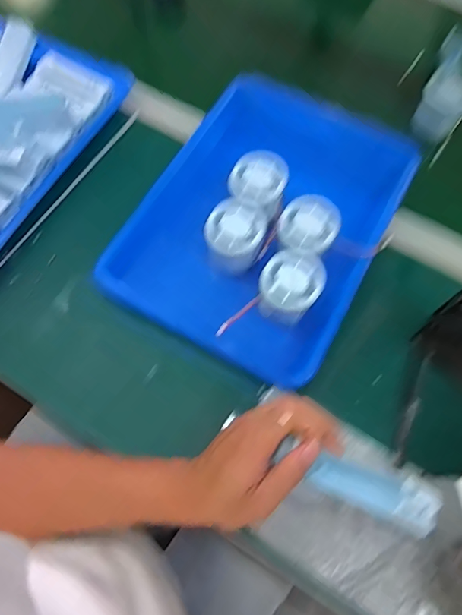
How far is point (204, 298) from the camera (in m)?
0.44
